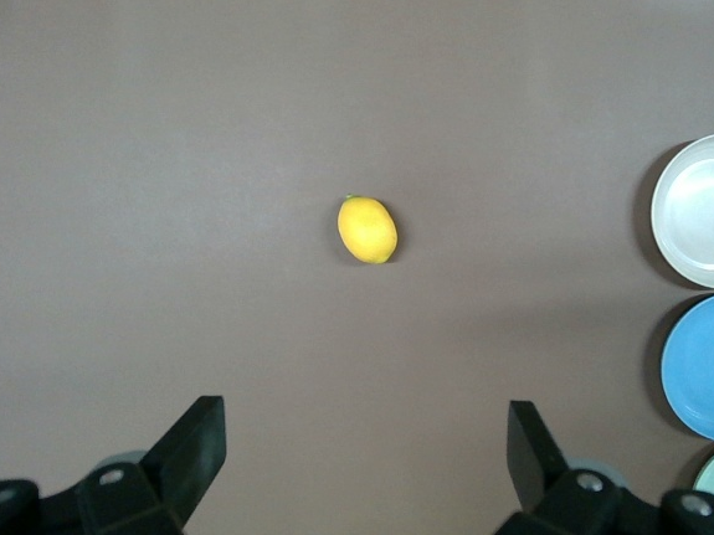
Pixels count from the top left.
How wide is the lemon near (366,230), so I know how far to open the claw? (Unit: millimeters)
Approximately 66 mm.
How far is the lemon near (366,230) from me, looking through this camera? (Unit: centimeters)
Approximately 55.8 cm.
